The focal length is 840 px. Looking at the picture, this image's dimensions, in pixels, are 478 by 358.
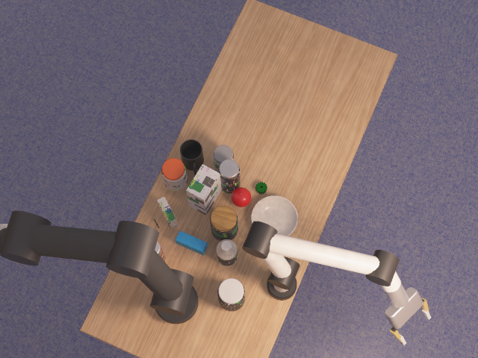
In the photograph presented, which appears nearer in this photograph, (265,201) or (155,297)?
(155,297)

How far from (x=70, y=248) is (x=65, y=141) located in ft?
5.369

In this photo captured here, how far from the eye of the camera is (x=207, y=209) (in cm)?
262.3

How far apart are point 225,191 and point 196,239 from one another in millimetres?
188

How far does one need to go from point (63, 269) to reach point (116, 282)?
881mm

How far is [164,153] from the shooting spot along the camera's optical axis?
140.39 inches

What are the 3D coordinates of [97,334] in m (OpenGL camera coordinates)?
(-0.430, -0.473, -2.537)

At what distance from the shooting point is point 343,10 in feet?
12.424

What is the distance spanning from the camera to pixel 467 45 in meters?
3.722

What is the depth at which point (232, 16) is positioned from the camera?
3781 mm

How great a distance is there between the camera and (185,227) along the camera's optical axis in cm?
264.6

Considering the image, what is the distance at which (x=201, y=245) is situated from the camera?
2579 mm

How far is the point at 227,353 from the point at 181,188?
0.541 m

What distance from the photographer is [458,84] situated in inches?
144.04

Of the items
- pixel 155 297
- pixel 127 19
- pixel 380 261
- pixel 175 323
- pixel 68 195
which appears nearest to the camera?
pixel 380 261

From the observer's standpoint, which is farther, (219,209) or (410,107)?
(410,107)

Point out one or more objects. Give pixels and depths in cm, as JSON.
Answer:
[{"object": "block", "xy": [191, 242], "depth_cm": 258.2}, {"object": "jar", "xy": [231, 294], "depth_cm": 245.2}]

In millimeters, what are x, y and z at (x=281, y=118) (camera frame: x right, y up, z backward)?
(142, 202, -2767)
